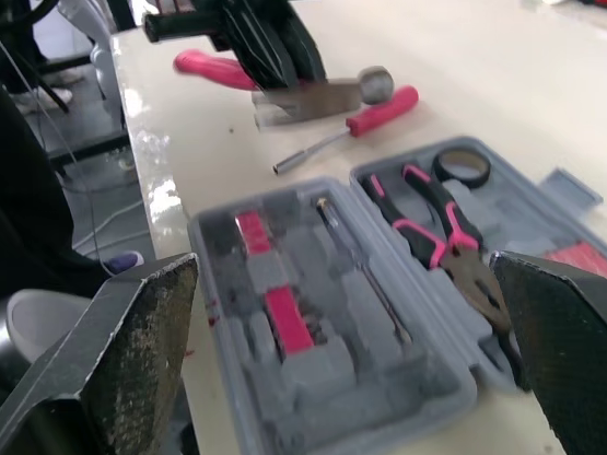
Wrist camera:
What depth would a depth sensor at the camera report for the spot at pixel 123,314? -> Looks like 2.6 inches.
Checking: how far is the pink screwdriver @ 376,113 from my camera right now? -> Roughly 15.7 inches.
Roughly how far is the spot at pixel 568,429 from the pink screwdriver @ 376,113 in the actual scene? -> About 14.0 inches, straight-line.
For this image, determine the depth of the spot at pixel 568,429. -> About 2.9 inches.
